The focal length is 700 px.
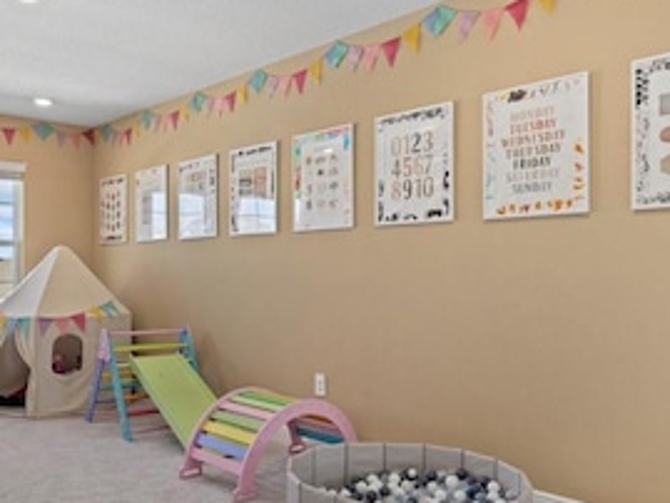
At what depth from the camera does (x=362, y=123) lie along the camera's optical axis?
4102mm

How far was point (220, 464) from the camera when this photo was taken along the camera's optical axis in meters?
3.52

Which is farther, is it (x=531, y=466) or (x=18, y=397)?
(x=18, y=397)

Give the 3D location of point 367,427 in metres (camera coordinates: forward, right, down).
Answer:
(3.99, 0.17, 1.01)

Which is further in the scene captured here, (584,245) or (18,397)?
(18,397)

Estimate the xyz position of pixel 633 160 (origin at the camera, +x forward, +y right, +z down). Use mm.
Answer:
(3018, 1181, -355)

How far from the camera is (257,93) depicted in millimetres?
4797

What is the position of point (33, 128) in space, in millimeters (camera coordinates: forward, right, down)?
(6134, -2720, -1101)

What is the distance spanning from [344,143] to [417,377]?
4.62 ft

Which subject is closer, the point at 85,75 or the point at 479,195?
the point at 479,195

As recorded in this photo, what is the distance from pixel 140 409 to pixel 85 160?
269 cm

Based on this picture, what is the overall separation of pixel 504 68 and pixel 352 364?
1.78 meters

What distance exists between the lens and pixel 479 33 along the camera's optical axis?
3.57 meters

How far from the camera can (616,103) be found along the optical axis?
309 cm

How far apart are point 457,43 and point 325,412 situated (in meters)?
1.98

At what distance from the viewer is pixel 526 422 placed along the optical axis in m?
3.31

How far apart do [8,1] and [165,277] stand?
101 inches

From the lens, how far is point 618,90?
308 cm

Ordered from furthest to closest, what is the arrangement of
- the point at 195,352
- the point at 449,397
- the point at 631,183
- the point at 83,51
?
1. the point at 195,352
2. the point at 83,51
3. the point at 449,397
4. the point at 631,183

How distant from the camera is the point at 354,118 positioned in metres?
4.15

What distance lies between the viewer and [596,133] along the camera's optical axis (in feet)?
10.3

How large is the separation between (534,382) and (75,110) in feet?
14.5

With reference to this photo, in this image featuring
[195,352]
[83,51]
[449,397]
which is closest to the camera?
[449,397]
